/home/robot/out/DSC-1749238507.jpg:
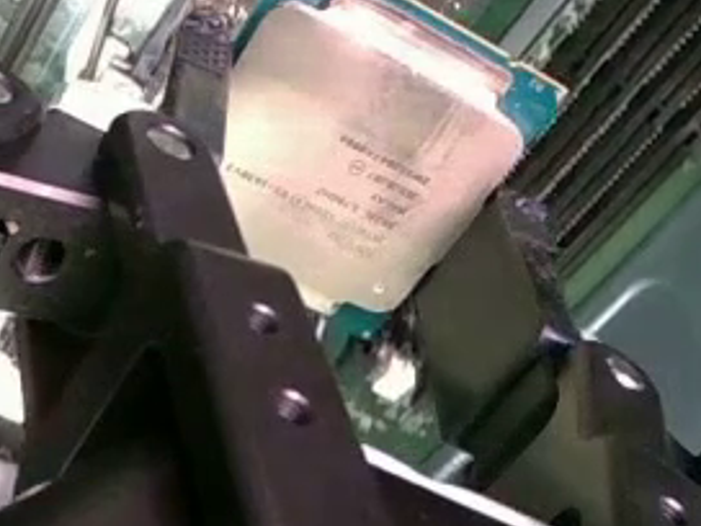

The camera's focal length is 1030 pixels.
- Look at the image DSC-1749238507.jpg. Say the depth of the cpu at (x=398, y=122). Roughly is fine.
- 0.14 metres
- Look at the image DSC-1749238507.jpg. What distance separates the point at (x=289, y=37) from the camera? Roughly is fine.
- 0.14 metres
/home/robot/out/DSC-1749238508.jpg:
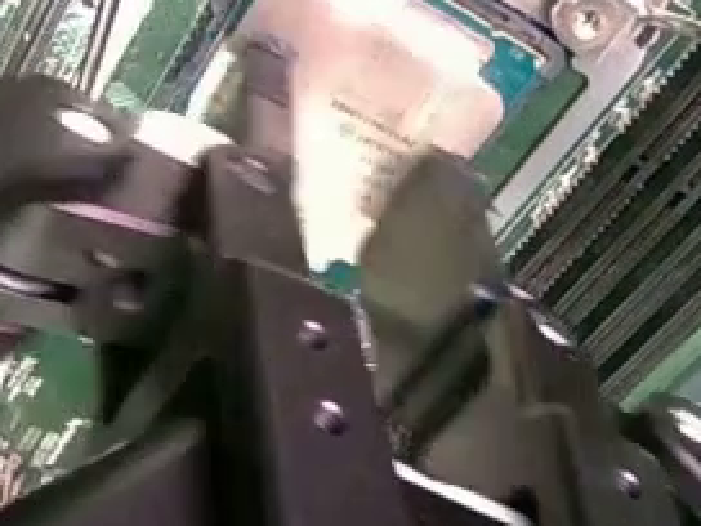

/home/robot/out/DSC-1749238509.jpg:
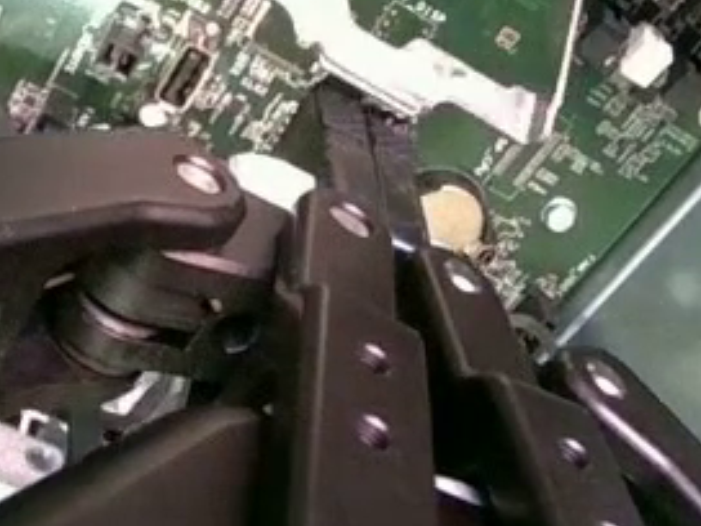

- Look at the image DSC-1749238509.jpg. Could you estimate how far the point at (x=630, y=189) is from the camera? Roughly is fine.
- 0.23 metres
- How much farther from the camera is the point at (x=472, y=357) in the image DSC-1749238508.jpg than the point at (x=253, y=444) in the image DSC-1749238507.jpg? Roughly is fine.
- 0.05 metres
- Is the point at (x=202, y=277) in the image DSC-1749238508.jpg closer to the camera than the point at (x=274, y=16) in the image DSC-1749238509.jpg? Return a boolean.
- true
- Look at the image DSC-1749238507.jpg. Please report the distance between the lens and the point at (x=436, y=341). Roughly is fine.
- 0.15 metres
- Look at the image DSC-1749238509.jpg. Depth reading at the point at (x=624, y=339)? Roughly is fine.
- 0.22 metres
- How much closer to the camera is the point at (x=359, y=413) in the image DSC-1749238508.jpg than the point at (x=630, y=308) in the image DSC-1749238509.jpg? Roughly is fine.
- 0.14 metres
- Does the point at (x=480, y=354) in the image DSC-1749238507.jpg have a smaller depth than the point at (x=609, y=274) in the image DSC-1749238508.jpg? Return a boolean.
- true
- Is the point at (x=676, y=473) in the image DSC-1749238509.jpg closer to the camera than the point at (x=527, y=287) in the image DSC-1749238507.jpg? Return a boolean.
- true
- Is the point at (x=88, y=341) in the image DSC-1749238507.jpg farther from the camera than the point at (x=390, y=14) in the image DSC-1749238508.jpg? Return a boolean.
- false
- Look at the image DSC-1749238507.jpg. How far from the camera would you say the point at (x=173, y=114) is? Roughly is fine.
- 0.12 metres
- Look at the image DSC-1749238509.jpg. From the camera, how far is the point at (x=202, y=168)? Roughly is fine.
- 0.12 metres
